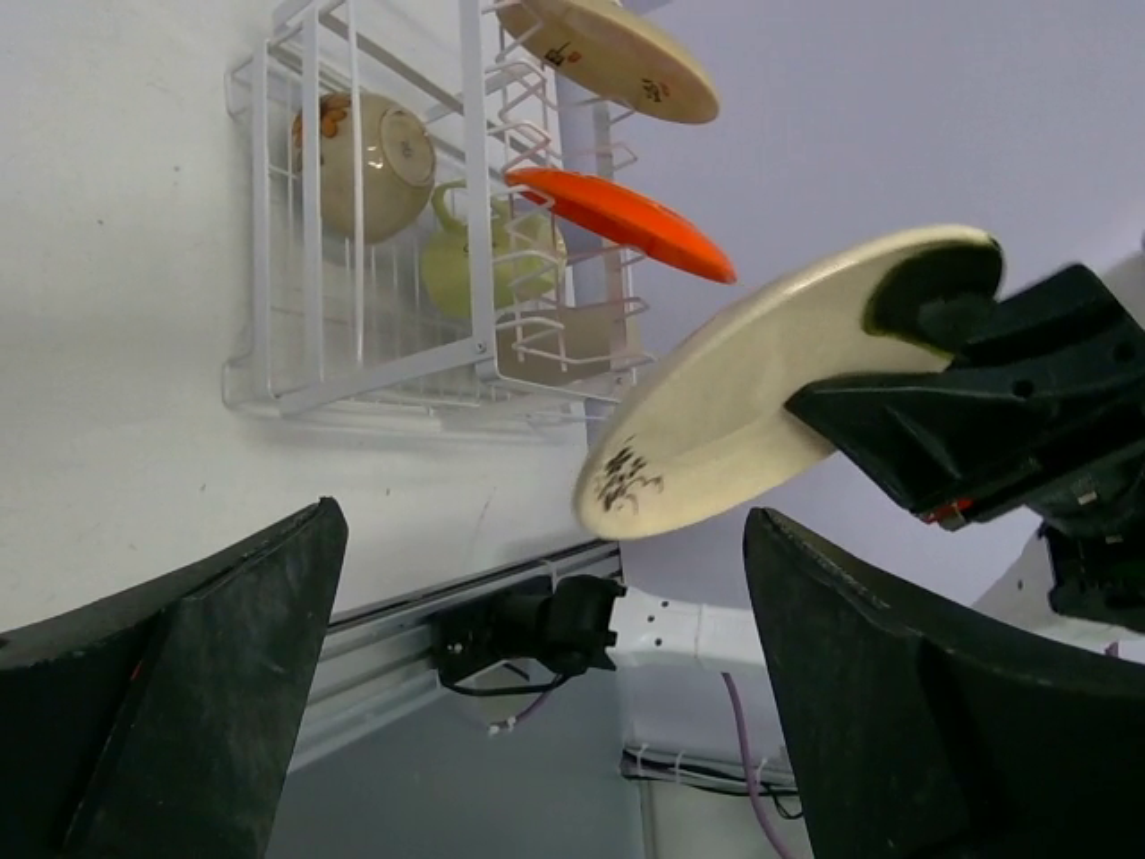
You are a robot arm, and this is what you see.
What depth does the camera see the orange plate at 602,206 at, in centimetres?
37.4 cm
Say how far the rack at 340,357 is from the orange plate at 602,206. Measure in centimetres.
31.0 cm
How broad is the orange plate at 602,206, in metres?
0.027 m
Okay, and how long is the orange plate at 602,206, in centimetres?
12.9 cm
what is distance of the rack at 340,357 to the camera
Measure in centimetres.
59.4 cm
